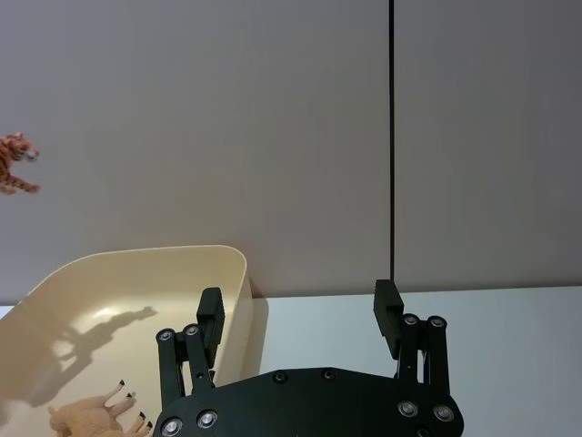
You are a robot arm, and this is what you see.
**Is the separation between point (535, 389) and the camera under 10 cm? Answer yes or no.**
No.

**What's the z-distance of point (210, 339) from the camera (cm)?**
~14.9 cm.

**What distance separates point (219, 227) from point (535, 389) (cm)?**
~34.9 cm.

